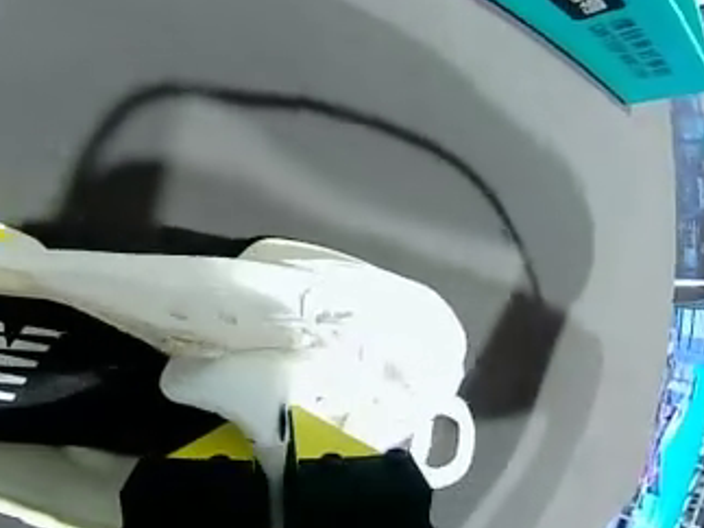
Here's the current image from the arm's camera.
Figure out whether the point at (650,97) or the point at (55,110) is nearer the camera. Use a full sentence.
Of the point at (55,110) and the point at (650,97), the shallower in depth is the point at (55,110).
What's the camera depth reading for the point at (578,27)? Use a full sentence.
In camera coordinates, the point at (578,27) has a depth of 34.4cm.
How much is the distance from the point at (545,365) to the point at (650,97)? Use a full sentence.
Going straight from the point at (545,365) to the point at (650,97) covers 35.6cm.
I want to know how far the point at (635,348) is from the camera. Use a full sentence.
The camera's distance to the point at (635,348) comes out to 53.3cm.
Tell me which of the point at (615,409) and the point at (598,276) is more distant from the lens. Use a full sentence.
Comparing the point at (598,276) and the point at (615,409), the more distant object is the point at (615,409).
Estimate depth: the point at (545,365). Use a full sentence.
Relative to the camera, the point at (545,365) sits at a depth of 38.3cm.
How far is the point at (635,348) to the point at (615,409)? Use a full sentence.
The segment joining the point at (635,348) and the point at (615,409) has a length of 8.5cm.
